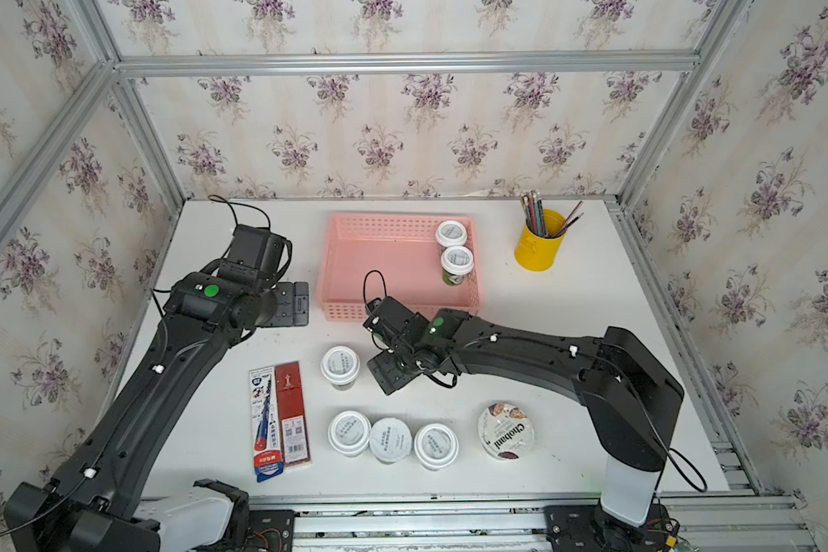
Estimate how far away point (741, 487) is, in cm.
81.9
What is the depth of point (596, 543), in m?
0.737
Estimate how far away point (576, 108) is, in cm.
108.8
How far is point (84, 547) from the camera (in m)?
0.365
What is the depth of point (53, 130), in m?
0.787
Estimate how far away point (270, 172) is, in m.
1.199
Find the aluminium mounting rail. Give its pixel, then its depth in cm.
(429, 537), 76.0 cm
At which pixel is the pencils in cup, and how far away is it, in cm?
(534, 210), 101.0 cm
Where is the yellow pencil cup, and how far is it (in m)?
(531, 252), 1.032 m
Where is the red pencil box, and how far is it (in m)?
(294, 429), 0.843 m
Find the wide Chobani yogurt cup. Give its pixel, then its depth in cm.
(506, 431), 80.8 cm
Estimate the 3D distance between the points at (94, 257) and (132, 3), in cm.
49.2
